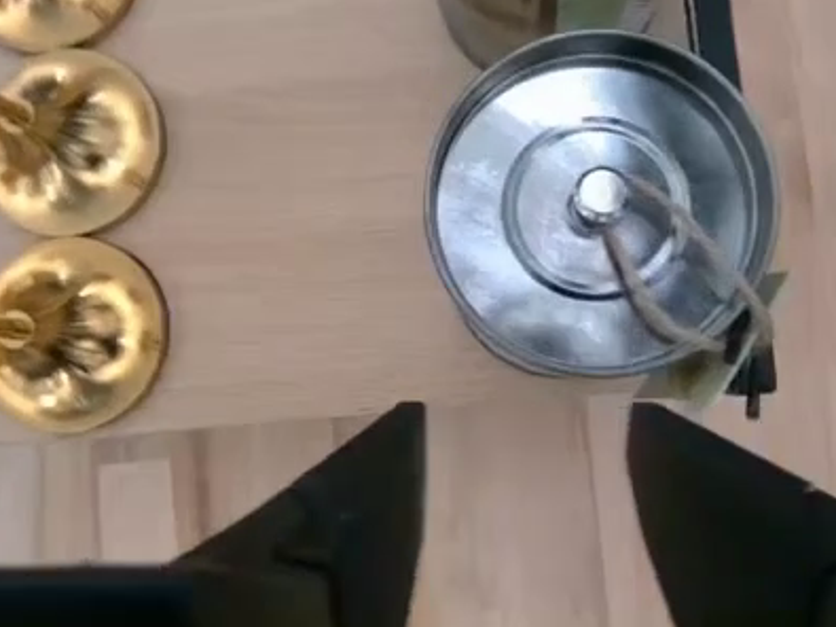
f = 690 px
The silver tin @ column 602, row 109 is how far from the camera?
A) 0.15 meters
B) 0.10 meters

A) 0.15 meters

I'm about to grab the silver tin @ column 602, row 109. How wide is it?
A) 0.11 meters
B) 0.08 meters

B) 0.08 meters

